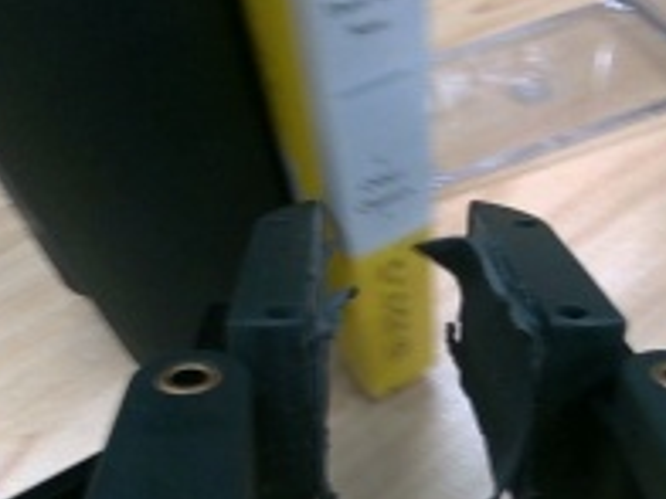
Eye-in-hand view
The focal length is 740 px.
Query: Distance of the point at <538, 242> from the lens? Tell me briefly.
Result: Somewhere near 92 mm.
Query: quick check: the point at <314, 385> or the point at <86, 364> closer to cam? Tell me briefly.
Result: The point at <314, 385> is nearer.
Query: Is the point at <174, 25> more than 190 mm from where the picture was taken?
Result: no
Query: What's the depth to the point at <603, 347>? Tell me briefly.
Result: Looks like 75 mm.
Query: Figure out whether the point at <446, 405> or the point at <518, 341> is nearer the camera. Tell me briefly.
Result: It's the point at <518, 341>.
